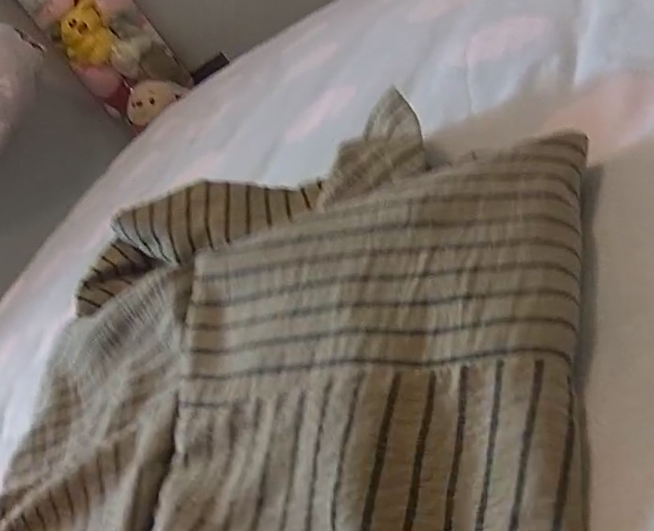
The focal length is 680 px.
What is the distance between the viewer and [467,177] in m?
0.261

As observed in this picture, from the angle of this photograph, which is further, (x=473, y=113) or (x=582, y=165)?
(x=473, y=113)

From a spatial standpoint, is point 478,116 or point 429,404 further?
point 478,116

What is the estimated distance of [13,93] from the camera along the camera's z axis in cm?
180.4

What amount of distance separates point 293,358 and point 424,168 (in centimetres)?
11.7

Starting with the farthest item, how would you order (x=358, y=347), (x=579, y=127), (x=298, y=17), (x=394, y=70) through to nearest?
(x=298, y=17)
(x=394, y=70)
(x=579, y=127)
(x=358, y=347)

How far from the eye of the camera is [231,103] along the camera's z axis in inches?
31.88

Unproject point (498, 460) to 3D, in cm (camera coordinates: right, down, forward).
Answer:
(4.5, 5.1, 17.6)

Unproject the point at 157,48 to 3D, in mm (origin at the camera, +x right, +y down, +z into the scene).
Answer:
(-537, -686, 2072)

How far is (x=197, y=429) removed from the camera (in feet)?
0.882

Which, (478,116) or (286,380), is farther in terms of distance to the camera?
(478,116)

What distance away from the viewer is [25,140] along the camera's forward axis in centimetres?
196.0

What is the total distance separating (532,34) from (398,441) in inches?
12.53

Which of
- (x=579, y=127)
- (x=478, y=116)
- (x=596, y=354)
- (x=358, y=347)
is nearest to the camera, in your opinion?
(x=596, y=354)

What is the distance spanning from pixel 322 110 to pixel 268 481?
37.1 cm

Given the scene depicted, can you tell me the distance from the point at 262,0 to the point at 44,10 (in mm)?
657

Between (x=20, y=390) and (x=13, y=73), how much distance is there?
1584mm

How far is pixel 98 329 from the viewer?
39.7 cm

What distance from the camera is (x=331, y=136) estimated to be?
479mm

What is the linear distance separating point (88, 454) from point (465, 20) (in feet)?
1.376

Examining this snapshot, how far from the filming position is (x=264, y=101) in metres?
0.701

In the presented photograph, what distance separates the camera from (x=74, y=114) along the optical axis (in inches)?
81.96

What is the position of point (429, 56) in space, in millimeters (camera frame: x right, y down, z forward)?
(69, -156, 499)
